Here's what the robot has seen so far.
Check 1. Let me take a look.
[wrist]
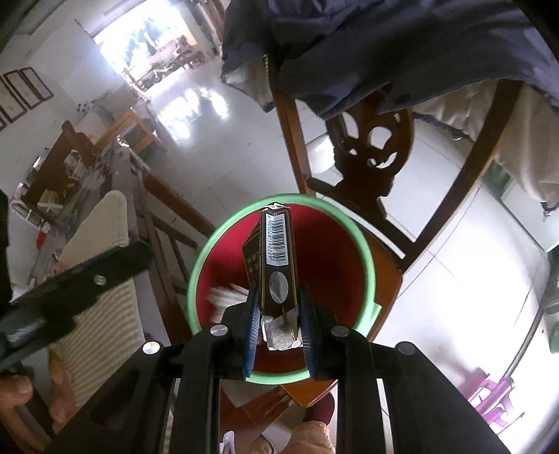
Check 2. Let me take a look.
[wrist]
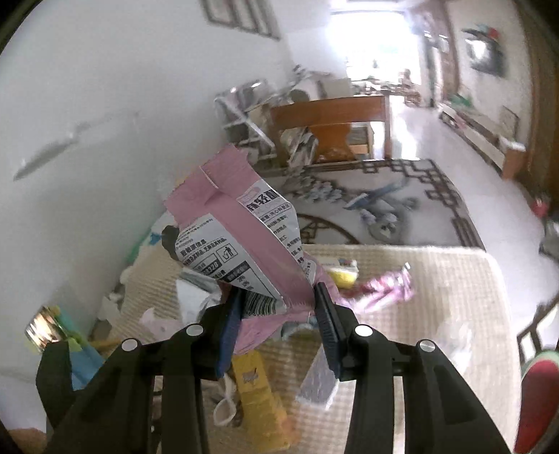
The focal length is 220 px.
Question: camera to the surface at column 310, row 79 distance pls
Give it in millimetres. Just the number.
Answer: 2775

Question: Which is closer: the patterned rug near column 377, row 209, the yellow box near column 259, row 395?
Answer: yellow box

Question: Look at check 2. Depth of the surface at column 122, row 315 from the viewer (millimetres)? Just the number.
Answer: 396

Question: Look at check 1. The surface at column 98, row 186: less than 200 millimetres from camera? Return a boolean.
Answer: false

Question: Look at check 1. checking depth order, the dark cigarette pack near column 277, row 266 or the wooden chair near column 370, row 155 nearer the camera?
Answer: dark cigarette pack

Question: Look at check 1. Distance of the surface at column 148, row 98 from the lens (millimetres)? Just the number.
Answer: 3228

